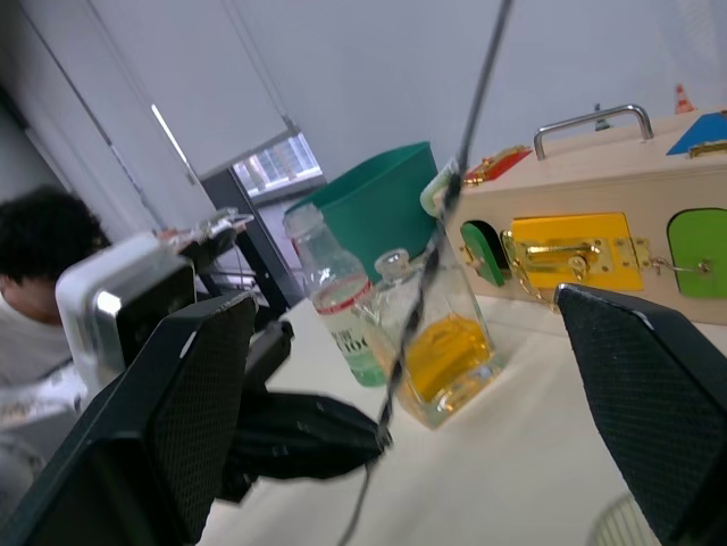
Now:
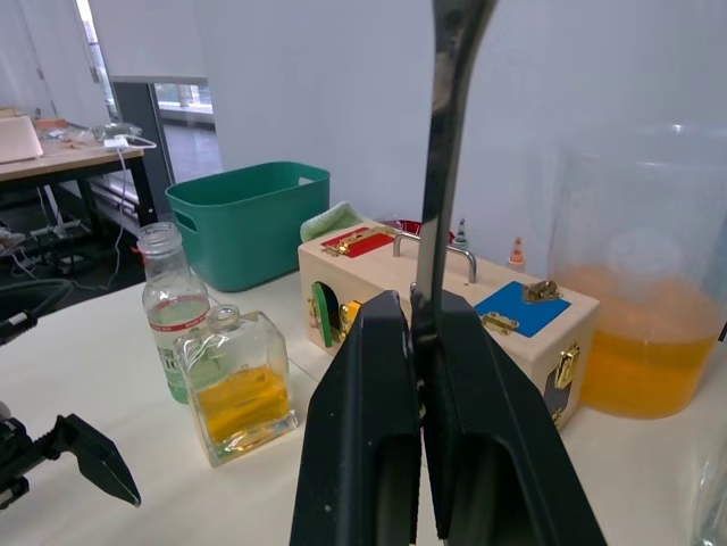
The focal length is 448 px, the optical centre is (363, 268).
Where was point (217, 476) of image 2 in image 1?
[440, 435]
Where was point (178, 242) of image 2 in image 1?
[320, 220]
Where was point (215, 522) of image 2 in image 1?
[463, 477]
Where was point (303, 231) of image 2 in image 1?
[424, 200]
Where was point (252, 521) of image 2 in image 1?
[504, 465]
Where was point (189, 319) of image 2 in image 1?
[354, 293]
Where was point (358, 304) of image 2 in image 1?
[521, 219]
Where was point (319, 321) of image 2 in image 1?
[483, 260]
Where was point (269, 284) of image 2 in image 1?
hidden
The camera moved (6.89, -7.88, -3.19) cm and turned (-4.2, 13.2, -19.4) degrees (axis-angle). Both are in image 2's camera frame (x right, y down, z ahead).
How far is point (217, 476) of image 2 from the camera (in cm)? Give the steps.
Same point in image 1: (440, 435)
Lens distortion: small
With the camera's turn undone = (440, 435) rotated by (4.2, -13.2, 19.4) degrees = (284, 398)
Disparity in y = 398 - 476 = -78 px
Pixels from centre = 398 - 268 = 130 px
Depth = (focal length * move down - pixels from centre * move ahead) / disparity = (448 * (-7.88) - 130 * (-3.19)) / (-78) = (-3530.24 - (-414.7)) / (-78) = -3115.54 / (-78) = 39.9 cm
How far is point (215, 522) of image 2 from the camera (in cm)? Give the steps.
Same point in image 1: (463, 477)
Lens distortion: small
With the camera's turn undone = (463, 477) rotated by (4.2, -13.2, 19.4) degrees = (292, 441)
Disparity in y = 441 - 522 = -81 px
Pixels from centre = 441 - 268 = 173 px
Depth = (focal length * move down - pixels from centre * move ahead) / disparity = (448 * (-7.88) - 173 * (-3.19)) / (-81) = (-3530.24 - (-551.87)) / (-81) = -2978.37 / (-81) = 36.8 cm
